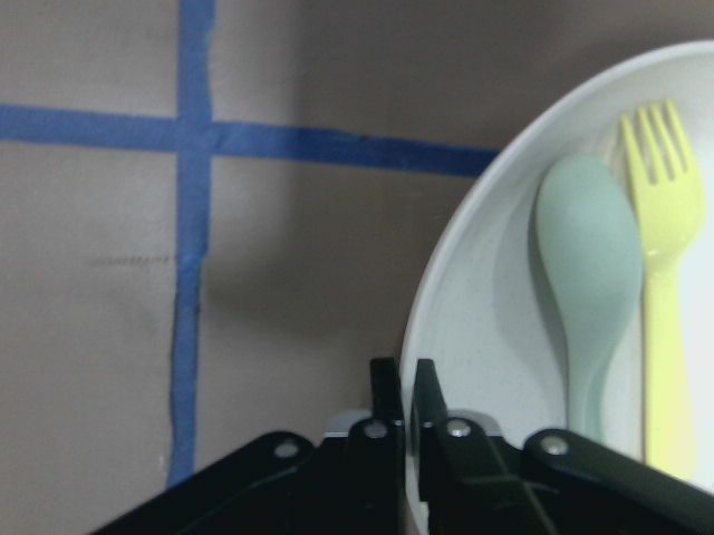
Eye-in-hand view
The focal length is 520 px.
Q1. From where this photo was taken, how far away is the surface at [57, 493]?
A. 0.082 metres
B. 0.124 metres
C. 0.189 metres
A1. C

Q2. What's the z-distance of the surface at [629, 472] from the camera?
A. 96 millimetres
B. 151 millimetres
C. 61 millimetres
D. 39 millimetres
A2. A

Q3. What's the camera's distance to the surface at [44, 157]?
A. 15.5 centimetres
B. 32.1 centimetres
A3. A

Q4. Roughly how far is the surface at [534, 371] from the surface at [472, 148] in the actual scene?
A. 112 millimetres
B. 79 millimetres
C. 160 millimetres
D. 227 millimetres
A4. B

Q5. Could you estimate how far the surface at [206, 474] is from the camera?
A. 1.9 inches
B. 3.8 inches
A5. B

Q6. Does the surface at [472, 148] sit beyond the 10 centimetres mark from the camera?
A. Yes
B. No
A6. A

